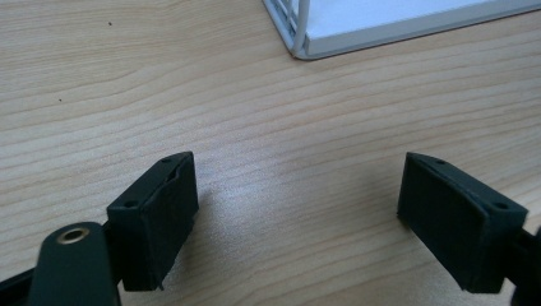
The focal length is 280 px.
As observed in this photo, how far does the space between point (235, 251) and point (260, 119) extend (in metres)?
0.057

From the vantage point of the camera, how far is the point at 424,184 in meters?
0.077

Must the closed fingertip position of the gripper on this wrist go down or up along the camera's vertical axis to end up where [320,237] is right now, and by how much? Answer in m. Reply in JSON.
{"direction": "down", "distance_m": 0.023}

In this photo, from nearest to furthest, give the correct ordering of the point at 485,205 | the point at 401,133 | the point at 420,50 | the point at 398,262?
the point at 485,205
the point at 398,262
the point at 401,133
the point at 420,50

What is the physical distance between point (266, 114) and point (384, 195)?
0.196ft

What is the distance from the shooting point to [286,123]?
0.122m

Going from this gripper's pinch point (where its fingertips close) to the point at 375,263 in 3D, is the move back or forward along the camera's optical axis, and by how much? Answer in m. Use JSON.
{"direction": "back", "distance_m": 0.019}

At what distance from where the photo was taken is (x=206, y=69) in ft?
0.451

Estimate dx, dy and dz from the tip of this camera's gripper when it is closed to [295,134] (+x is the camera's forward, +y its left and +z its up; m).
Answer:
(0.006, -0.001, 0.015)

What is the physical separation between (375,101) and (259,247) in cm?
8.4

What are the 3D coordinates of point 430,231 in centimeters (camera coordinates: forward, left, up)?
(7.6, -4.4, -2.2)

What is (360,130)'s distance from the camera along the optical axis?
0.120 m

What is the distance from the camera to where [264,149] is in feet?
0.378

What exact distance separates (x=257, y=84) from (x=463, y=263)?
104 mm

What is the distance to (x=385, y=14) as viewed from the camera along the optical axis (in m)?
0.135

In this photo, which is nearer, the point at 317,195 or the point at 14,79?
the point at 317,195

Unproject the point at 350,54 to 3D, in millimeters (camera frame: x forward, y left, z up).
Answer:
(143, -41, 51)

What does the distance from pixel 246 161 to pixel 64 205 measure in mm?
71

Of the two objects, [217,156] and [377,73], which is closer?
[217,156]

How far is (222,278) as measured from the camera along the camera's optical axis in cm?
9.2

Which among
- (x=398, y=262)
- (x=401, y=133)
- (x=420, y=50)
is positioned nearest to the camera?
(x=398, y=262)

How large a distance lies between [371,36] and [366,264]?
105 millimetres

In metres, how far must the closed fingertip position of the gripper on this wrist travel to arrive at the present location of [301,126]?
0.021

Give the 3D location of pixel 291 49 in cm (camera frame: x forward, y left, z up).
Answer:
(13.8, -1.0, 5.2)

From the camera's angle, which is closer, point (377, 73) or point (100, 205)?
point (100, 205)

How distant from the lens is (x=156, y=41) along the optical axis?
0.147 metres

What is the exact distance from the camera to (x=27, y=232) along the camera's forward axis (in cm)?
9.9
